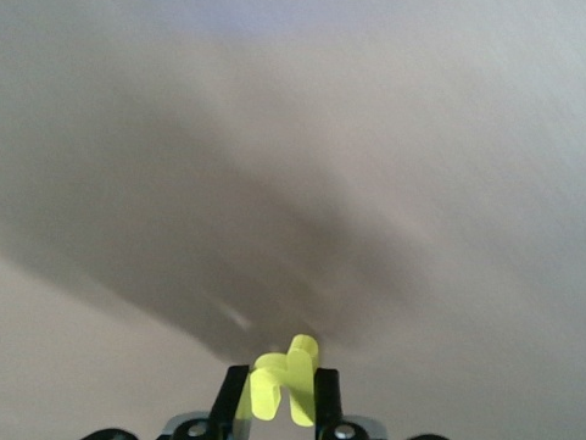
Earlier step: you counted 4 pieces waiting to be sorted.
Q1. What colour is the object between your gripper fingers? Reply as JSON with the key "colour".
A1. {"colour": "yellow"}

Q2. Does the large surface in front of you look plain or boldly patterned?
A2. Plain, with no bold pattern

Q3. What is the distance between the camera and the small yellow foam letter seen at (284, 379)?
A3. 15.3 cm

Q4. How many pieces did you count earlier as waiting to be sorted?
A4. 4 pieces

Q5. How far from the small yellow foam letter seen at (284, 379) is the point at (172, 95)?
A5. 9.4 cm

Q6. Estimate depth: the point at (172, 95).
A6. 13.1 cm

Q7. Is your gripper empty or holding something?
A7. Your gripper is holding an object between its fingers.

